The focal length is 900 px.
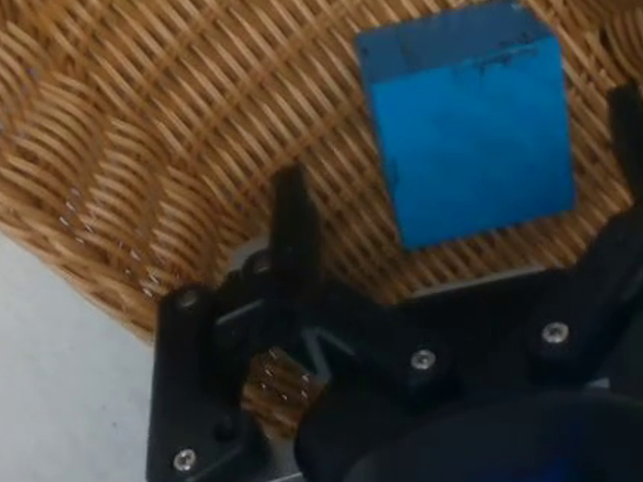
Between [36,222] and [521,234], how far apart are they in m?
0.160

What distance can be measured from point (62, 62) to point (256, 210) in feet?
0.250

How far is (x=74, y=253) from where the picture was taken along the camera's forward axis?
0.830 feet

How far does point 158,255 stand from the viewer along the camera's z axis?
10.88 inches

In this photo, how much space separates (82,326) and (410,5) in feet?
0.566

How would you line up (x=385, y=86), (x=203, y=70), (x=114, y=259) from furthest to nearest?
(x=203, y=70), (x=114, y=259), (x=385, y=86)

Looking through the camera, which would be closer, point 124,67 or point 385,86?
point 385,86

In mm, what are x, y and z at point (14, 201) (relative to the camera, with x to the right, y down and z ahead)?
(-83, -10, 247)

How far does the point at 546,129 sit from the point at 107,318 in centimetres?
18.8

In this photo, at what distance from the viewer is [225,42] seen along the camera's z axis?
0.281 meters

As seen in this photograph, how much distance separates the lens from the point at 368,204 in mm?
307

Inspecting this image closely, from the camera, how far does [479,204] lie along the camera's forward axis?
9.62 inches

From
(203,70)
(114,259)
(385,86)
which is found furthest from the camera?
(203,70)

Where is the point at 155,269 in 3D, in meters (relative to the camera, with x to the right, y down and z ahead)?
(-0.050, 0.009, 0.272)

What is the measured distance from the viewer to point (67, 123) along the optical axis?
0.272 m

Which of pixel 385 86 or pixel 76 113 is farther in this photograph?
pixel 76 113

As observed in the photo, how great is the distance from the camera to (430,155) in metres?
0.237

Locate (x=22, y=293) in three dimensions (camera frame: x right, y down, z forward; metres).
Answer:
(-0.111, 0.020, 0.338)

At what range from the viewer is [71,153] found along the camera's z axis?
0.880 feet

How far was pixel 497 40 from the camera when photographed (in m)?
0.231

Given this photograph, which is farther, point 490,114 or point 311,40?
point 311,40

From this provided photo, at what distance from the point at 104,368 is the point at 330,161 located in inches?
5.15

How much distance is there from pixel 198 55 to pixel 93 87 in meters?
0.035
